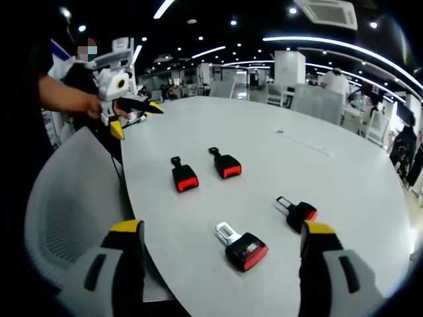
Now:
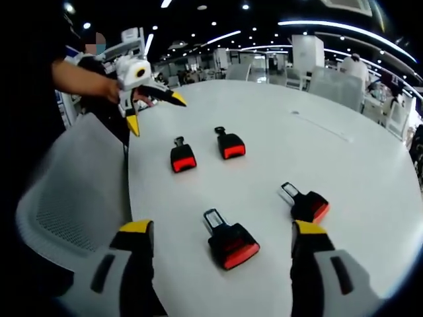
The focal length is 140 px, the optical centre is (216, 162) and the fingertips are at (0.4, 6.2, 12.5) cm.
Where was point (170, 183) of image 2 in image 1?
[176, 203]
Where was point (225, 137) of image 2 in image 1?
[220, 158]
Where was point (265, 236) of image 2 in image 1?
[269, 241]
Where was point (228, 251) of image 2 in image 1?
[245, 255]
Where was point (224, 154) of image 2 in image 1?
[223, 174]
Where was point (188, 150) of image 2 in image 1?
[189, 171]
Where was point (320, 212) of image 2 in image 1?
[310, 219]
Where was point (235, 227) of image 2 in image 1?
[246, 236]
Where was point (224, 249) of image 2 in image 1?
[241, 254]
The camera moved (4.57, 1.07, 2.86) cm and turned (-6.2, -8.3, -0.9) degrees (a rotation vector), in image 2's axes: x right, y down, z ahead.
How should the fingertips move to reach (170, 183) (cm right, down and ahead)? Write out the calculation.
Same point in image 1: (176, 203)
Lens distortion: small
With the camera's turn undone = (176, 203) rotated by (6.2, 8.3, 0.9) degrees = (197, 186)
Disparity in x = 197 - 170 = 27 px
Pixels from centre = 197 - 216 = -19 px
Depth = (focal length * move right - pixels from centre * move ahead) / disparity = (140 * 4.57 - (-19) * 2.86) / 27 = (639.8 - (-54.34)) / 27 = 694.14 / 27 = 25.7 cm
Right of the camera ≈ -8.8 cm
Down from the camera ≈ 4.2 cm
Offset = (right, down, depth) - fingertips = (-8.8, 4.2, 25.7) - (0.4, 6.2, 12.5) = (-9.2, -2.0, 13.2) cm
Would the fingertips close on that exact spot? no
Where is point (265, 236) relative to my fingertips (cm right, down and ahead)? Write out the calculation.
Same point in image 1: (269, 241)
Lens distortion: too large to triangulate
Depth ≈ 16.2 cm
Right of the camera ≈ 6.7 cm
Down from the camera ≈ 10.1 cm
Offset = (right, down, depth) - fingertips = (6.7, 10.1, 16.2) - (0.4, 6.2, 12.5) = (6.3, 3.9, 3.7) cm
Would the fingertips close on that exact spot? no
